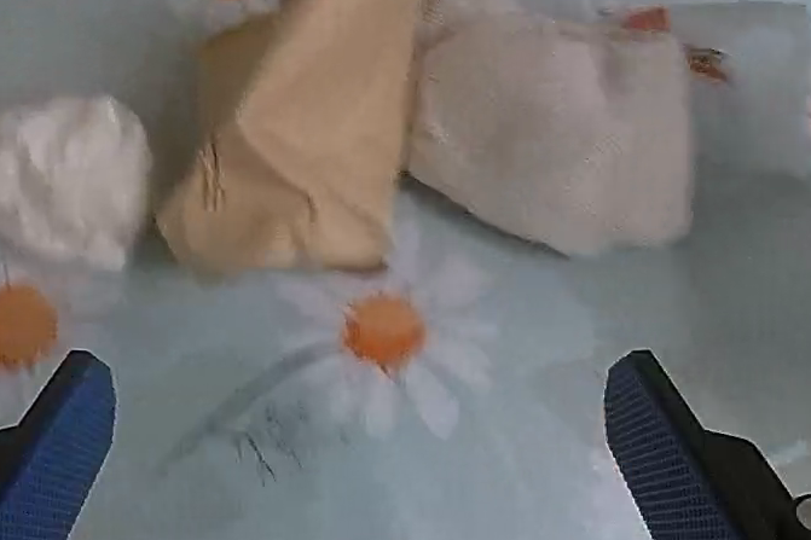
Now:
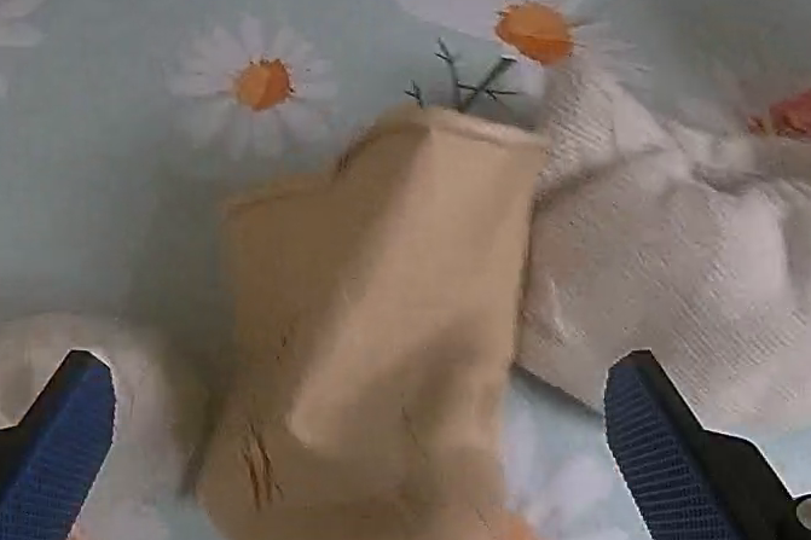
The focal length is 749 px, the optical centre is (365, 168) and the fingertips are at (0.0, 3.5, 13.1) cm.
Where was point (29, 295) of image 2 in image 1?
[38, 110]
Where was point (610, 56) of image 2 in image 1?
out of view
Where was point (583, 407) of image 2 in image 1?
[458, 210]
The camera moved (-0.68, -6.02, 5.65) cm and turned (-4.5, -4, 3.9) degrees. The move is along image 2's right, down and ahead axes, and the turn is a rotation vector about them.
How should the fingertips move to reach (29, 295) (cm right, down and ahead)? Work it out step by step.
Same point in image 1: (38, 110)
Lens distortion: large, but it mostly cancels out here
With the camera's turn undone = (38, 110) rotated by (4.5, 4, -3.9) degrees = (91, 73)
Disparity in y = 73 - 295 = -222 px
Pixels from centre = 73 - 168 = -95 px
Depth = (focal length * move down - pixels from centre * move ahead) / disparity = (749 * (-6.02) - (-95) * 5.65) / (-222) = (-4508.98 - (-536.75)) / (-222) = -3972.23 / (-222) = 17.9 cm
Right of the camera: about -8.7 cm
Down from the camera: about 3.3 cm
Offset = (right, down, depth) - fingertips = (-8.7, 3.3, 17.9) - (0.0, 3.5, 13.1) = (-8.7, -0.2, 4.8) cm
Between the fingers? no
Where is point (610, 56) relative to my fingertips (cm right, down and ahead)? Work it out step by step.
Same point in image 1: out of view, so can't triangulate
Depth: about 19.7 cm
Right of the camera: about 6.8 cm
Down from the camera: about -3.1 cm
Offset = (right, down, depth) - fingertips = (6.8, -3.1, 19.7) - (0.0, 3.5, 13.1) = (6.8, -6.6, 6.6) cm
Between the fingers? no
